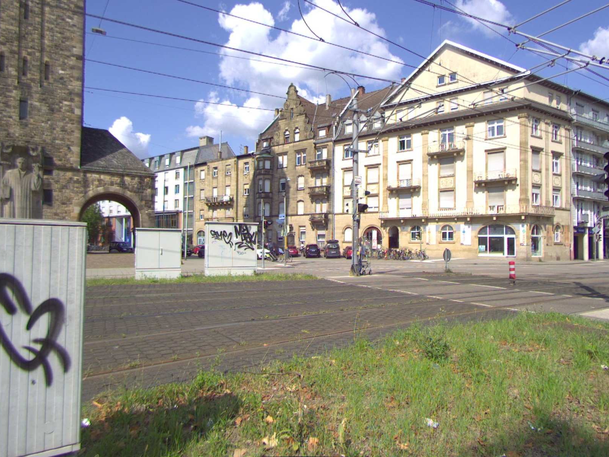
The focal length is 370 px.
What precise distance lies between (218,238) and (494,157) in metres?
36.1

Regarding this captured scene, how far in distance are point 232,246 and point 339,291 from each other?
584 centimetres

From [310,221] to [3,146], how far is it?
35.3m

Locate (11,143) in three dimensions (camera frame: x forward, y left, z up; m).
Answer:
(25.96, 20.36, 5.68)

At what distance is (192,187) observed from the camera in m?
69.9

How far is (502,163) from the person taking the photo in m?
39.9

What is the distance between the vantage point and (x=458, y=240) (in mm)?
42222

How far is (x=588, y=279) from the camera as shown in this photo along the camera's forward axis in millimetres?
14535

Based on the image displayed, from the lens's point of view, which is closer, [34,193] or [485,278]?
[485,278]

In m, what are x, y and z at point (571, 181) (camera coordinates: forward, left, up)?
(44.08, -31.23, 5.35)

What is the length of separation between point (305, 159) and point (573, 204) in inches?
1343

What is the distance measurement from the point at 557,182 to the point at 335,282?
1604 inches

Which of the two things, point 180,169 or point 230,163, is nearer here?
point 230,163

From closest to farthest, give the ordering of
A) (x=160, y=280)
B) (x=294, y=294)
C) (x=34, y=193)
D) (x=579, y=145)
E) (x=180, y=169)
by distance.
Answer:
1. (x=294, y=294)
2. (x=160, y=280)
3. (x=34, y=193)
4. (x=579, y=145)
5. (x=180, y=169)

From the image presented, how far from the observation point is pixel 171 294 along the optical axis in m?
9.63

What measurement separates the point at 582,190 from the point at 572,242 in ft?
36.2

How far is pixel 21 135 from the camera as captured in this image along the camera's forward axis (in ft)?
87.4

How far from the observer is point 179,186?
72.3 meters

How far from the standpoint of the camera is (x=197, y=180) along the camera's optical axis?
69.2 meters

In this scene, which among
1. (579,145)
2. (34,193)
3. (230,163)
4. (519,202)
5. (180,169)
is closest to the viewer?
(34,193)

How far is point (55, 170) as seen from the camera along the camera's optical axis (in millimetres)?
27586

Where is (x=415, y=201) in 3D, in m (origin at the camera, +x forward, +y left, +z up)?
(45.28, -13.39, 3.16)

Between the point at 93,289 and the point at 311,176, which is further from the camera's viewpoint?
the point at 311,176
